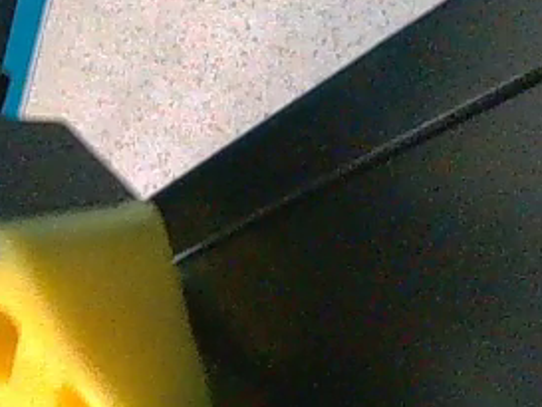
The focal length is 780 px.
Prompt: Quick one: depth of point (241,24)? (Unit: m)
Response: Roughly 0.430 m

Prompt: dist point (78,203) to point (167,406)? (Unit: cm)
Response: Roughly 3.1 cm

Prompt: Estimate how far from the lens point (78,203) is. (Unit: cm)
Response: Roughly 10.9 cm

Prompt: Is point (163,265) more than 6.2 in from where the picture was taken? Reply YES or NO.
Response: NO

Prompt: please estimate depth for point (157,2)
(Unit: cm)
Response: Roughly 50.1 cm

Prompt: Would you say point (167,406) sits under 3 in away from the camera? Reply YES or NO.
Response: NO

